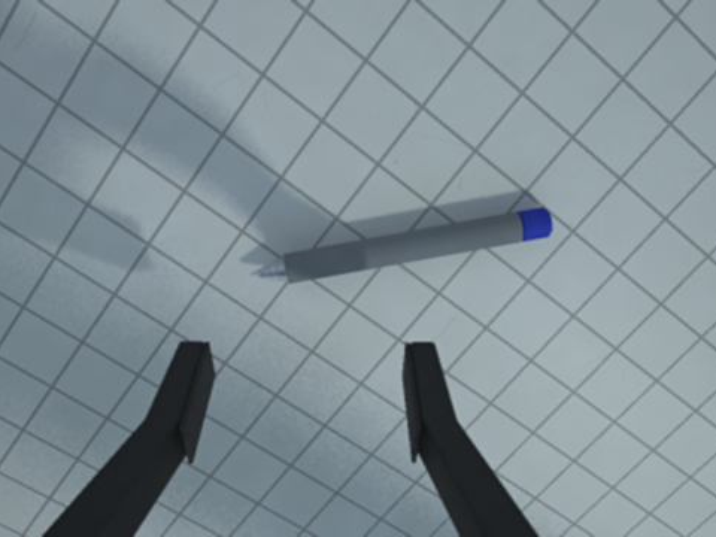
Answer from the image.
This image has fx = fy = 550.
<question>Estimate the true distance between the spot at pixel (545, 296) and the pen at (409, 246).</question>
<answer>0.058 m</answer>
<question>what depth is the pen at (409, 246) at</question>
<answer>0.184 m</answer>
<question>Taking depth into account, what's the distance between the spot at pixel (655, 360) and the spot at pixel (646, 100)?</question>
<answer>0.099 m</answer>
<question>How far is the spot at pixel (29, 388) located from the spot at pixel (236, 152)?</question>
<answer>0.121 m</answer>
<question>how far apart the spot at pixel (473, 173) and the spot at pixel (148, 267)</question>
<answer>0.118 m</answer>
